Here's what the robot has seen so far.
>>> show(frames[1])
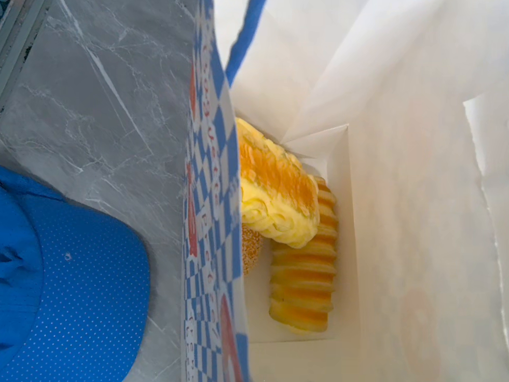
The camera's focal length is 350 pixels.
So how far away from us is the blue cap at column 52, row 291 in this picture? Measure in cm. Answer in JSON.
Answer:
{"estimate_cm": 29.0}
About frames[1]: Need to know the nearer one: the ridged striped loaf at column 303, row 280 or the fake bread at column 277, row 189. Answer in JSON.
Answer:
{"estimate": "fake bread"}
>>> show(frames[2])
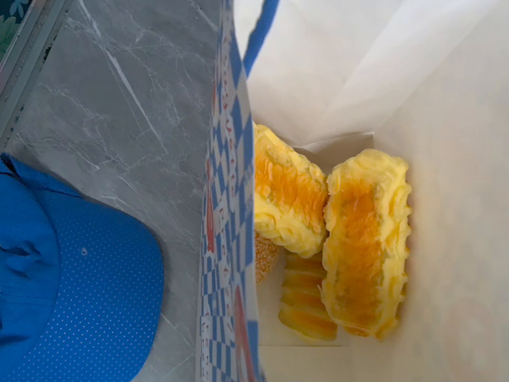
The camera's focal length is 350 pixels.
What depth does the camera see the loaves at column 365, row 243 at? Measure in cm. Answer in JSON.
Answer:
{"estimate_cm": 24.8}
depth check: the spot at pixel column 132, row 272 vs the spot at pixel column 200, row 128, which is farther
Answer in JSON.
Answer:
{"estimate": "spot at pixel column 200, row 128"}
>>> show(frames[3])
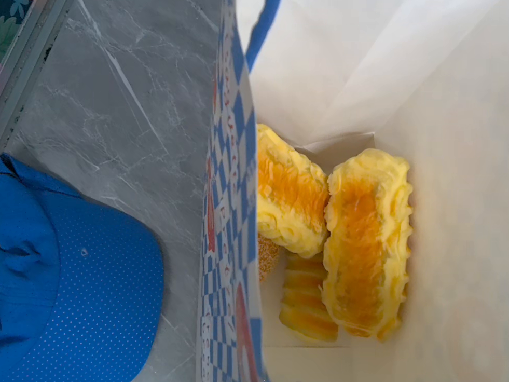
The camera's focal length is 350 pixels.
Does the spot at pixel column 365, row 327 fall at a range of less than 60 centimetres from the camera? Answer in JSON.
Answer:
{"estimate": true}
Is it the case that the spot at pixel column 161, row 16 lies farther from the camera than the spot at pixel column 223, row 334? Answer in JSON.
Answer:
{"estimate": true}
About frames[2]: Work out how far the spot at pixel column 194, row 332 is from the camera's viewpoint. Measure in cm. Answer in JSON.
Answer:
{"estimate_cm": 32.8}
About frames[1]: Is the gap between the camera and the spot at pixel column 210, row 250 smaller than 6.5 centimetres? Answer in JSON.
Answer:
{"estimate": false}
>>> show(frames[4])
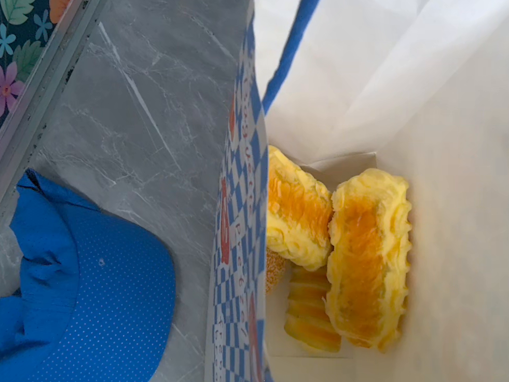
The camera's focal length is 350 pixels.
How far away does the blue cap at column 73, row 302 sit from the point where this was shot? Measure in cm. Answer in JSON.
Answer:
{"estimate_cm": 30.9}
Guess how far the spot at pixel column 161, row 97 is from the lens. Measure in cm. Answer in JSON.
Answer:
{"estimate_cm": 43.1}
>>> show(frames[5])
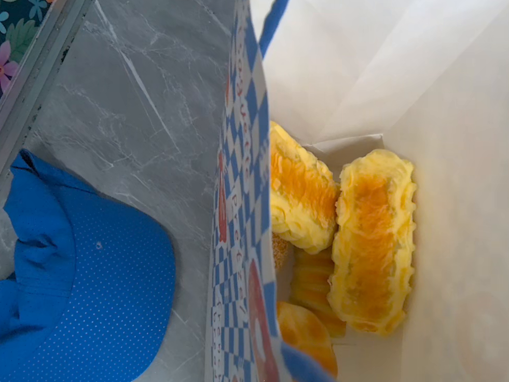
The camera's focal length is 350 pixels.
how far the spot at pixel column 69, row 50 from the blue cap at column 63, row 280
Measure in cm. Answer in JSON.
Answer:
{"estimate_cm": 25.4}
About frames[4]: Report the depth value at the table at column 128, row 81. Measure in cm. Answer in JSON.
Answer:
{"estimate_cm": 43.4}
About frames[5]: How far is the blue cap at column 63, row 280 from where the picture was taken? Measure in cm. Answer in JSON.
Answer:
{"estimate_cm": 29.8}
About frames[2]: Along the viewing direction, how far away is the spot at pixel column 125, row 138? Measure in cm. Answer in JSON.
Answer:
{"estimate_cm": 38.1}
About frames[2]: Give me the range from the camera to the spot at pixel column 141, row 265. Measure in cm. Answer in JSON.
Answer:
{"estimate_cm": 32.6}
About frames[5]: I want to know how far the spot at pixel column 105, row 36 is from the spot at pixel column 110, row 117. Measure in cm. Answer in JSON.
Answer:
{"estimate_cm": 10.2}
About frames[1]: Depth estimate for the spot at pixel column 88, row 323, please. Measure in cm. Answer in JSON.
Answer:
{"estimate_cm": 29.5}
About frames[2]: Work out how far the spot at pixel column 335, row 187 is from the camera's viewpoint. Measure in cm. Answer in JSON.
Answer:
{"estimate_cm": 27.4}
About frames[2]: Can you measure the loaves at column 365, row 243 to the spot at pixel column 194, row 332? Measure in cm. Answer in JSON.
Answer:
{"estimate_cm": 18.3}
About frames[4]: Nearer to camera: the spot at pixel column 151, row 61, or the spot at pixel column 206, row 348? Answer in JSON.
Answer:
{"estimate": "spot at pixel column 206, row 348"}
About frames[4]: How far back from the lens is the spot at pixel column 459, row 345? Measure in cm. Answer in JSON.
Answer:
{"estimate_cm": 19.6}
